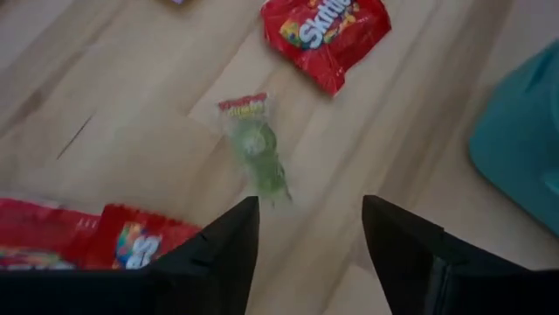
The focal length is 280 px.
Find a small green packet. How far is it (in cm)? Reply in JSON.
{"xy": [245, 110], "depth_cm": 16.1}
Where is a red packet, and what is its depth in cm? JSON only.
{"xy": [325, 31], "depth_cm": 16.3}
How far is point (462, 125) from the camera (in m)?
0.183
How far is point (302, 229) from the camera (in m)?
0.152
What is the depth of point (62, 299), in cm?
3.7
